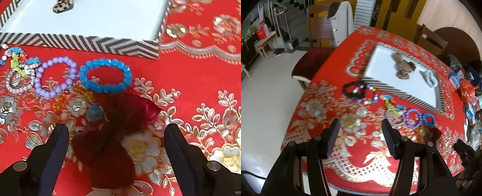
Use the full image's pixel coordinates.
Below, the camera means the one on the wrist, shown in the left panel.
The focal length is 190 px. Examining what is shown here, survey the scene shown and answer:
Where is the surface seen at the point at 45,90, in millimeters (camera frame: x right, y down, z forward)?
(-104, -9, 258)

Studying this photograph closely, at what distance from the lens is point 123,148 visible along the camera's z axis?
0.686 ft

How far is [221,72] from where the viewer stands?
0.727 feet

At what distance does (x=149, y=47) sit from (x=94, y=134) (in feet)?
0.398

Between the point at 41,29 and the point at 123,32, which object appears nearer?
the point at 123,32

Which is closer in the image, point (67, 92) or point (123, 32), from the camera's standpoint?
point (67, 92)

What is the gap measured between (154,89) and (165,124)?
1.75 inches

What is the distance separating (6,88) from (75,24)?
6.29 inches

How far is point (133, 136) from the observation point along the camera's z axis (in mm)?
214

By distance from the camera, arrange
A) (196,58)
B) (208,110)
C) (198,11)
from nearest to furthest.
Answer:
(208,110), (196,58), (198,11)

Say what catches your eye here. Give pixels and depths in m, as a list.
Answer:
- striped-rim tray (77, 40): 0.252 m
- dark red scrunchie (112, 151): 0.210 m

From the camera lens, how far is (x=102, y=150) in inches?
8.31

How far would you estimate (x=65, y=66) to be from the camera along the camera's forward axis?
0.275 metres

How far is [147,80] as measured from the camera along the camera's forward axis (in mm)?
239

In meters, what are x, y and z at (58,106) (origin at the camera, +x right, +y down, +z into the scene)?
(-0.081, 0.012, 0.248)

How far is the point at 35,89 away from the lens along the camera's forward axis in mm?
262

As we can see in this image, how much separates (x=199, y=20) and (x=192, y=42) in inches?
1.85

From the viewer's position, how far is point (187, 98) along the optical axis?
219 mm
